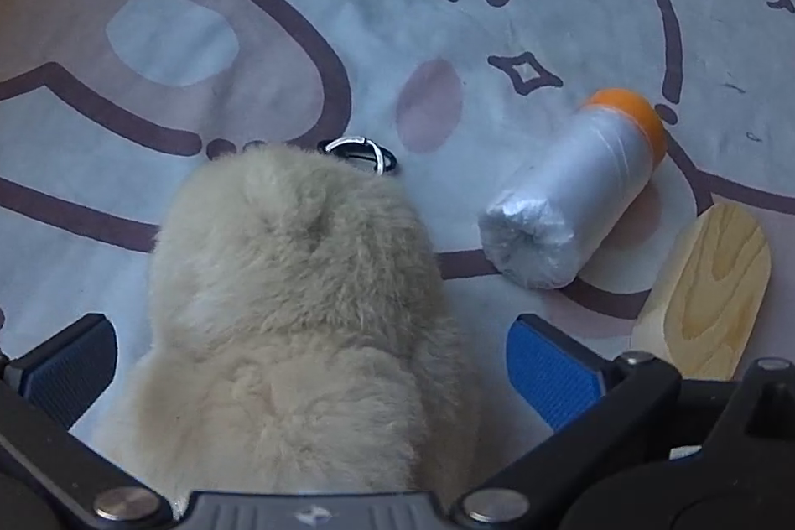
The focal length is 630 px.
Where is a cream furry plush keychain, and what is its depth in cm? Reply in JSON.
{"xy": [297, 319], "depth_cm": 14.6}
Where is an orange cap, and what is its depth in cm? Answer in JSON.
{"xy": [636, 115], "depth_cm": 22.7}
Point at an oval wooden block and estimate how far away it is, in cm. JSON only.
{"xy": [708, 293], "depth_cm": 21.2}
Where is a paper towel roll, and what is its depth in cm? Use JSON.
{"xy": [572, 196], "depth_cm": 20.7}
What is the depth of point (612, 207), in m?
0.22
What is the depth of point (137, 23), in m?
0.28
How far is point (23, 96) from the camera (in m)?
0.25
